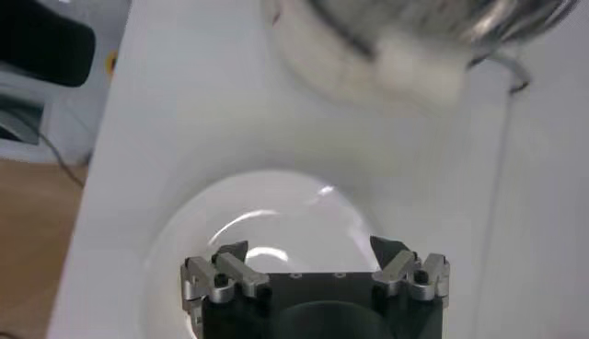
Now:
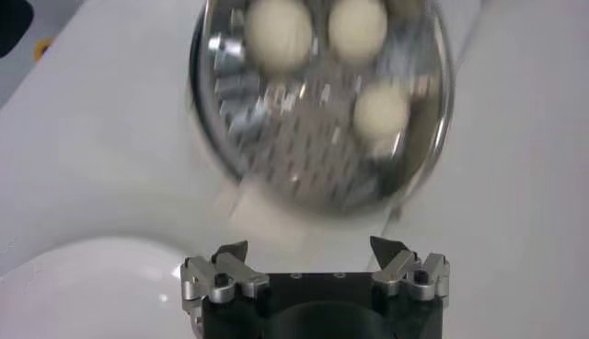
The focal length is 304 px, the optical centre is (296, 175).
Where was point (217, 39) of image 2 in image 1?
out of view
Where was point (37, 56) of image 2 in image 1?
[110, 72]
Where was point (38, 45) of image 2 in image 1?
[107, 61]
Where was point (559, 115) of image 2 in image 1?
out of view
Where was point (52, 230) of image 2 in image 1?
[187, 186]
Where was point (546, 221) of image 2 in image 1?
out of view
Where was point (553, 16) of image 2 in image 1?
out of view
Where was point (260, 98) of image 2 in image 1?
out of view
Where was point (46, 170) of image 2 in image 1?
[164, 131]
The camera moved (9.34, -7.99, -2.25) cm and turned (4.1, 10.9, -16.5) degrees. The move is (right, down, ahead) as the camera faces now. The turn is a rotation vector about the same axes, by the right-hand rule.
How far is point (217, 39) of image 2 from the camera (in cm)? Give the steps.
Same point in image 1: out of view, so can't triangulate
Depth by eye ≈ 30.7 cm
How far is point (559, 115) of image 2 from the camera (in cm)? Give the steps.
Same point in image 1: out of view, so can't triangulate
Depth by eye ≈ 57.0 cm
